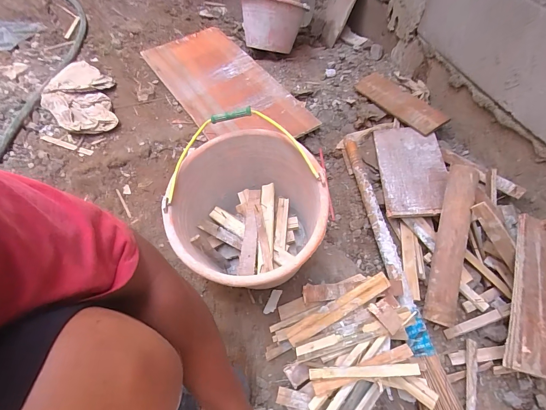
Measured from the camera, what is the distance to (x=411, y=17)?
3.373ft

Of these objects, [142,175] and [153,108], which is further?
[153,108]

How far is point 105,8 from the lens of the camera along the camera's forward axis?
5.110ft

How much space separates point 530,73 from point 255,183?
0.67 m

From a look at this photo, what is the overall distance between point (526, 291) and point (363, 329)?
1.133ft

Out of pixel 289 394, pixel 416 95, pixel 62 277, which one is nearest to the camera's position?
pixel 62 277

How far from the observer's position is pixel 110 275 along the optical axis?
0.25m

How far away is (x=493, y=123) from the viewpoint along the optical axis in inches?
31.88

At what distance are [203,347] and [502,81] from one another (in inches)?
35.57

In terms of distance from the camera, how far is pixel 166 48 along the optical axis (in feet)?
3.95

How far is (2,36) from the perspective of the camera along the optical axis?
1279 millimetres

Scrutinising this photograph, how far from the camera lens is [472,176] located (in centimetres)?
68.5

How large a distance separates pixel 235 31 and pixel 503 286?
1.46 metres

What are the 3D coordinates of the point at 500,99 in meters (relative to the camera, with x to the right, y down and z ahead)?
(0.573, -0.266, 0.782)

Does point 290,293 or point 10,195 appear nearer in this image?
point 10,195

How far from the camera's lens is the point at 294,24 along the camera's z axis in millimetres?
1025

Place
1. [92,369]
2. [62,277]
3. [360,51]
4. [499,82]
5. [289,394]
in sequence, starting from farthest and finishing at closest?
[360,51] → [499,82] → [289,394] → [62,277] → [92,369]

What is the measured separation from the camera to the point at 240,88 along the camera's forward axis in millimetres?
1073

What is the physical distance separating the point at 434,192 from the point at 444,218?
10.5 cm

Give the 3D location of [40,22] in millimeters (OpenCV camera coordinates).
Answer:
(-1043, -819, 1389)

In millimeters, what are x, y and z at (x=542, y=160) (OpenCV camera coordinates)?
(616, -102, 709)

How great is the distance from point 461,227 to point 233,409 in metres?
0.56
